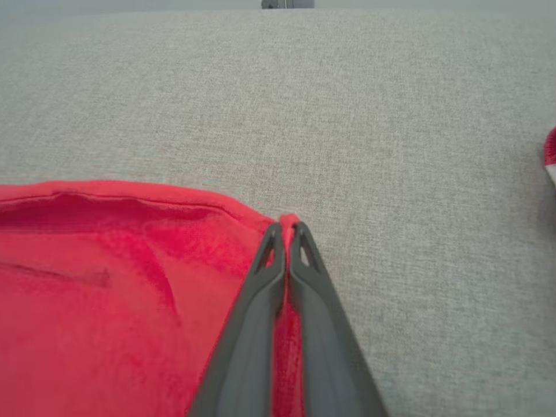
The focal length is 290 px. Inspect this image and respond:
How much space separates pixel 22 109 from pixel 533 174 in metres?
0.358

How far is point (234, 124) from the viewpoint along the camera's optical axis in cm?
18.8

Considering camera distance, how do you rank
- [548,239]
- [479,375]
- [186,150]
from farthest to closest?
[186,150] → [548,239] → [479,375]

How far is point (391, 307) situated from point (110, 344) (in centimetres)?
12.8

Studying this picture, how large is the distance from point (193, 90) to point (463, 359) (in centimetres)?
22.5

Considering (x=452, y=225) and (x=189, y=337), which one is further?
(x=452, y=225)

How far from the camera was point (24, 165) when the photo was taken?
0.619ft

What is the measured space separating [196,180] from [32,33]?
308 millimetres

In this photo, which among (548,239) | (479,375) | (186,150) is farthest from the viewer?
(186,150)

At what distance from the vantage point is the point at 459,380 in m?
0.115

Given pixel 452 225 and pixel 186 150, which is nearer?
pixel 452 225

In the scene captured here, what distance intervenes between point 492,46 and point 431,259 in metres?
0.192

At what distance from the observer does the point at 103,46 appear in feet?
0.847

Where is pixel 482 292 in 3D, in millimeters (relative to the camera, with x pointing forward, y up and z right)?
(129, -38, 93)

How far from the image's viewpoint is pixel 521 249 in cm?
13.6

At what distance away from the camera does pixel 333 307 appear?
2.73 inches

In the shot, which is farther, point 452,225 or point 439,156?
point 439,156

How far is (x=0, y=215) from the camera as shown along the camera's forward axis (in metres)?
0.146

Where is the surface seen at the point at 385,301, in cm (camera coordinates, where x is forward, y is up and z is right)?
(13.1, -4.2, 4.9)

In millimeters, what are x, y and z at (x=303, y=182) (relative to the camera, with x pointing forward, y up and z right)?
(163, 15, 14)

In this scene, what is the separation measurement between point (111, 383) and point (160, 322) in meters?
0.031

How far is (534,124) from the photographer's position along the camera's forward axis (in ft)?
0.563

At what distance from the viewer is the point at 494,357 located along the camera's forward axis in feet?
0.386
